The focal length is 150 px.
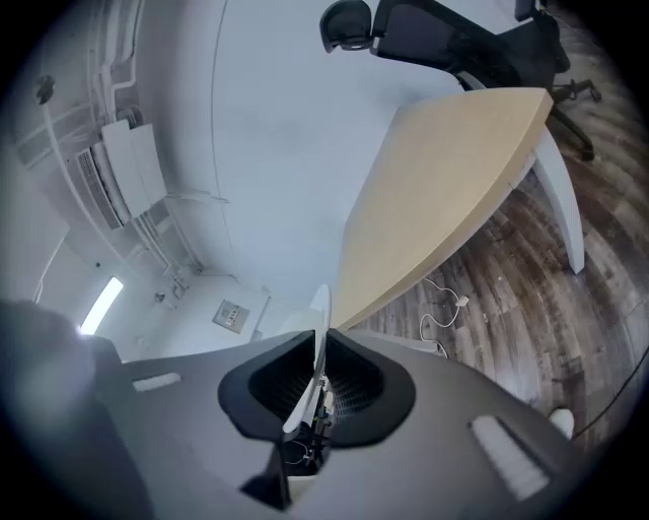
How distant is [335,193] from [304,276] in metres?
1.394

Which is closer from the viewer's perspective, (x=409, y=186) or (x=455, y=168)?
(x=455, y=168)

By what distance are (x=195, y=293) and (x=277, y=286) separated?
1.808 meters

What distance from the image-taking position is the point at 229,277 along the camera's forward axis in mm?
2991

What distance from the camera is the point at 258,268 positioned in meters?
2.466

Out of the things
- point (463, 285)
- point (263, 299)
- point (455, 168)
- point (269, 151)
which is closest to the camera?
point (455, 168)

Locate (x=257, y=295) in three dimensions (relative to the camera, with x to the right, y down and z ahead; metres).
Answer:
(-1.376, 0.787, 2.978)

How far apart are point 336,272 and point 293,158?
4.678 ft

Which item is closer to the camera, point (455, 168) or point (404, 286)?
point (455, 168)

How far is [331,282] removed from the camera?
2.245m

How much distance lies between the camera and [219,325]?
244.2cm

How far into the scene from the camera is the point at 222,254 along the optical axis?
95.89 inches

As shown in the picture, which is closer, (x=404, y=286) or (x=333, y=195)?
(x=404, y=286)

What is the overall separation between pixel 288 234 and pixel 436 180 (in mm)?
1589

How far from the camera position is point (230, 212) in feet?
5.492

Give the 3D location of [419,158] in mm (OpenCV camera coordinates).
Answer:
(273, -279, 352)

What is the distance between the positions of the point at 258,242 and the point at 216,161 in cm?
108.0

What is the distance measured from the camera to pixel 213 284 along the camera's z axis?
2.805 m

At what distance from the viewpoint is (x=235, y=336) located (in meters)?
2.427

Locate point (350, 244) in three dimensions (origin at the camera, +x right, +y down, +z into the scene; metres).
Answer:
(0.169, -0.081, 0.958)

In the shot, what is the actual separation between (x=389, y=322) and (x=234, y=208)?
212.8 centimetres

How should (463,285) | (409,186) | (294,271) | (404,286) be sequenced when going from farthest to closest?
(294,271), (463,285), (409,186), (404,286)

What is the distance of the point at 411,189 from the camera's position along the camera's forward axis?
14.69 inches
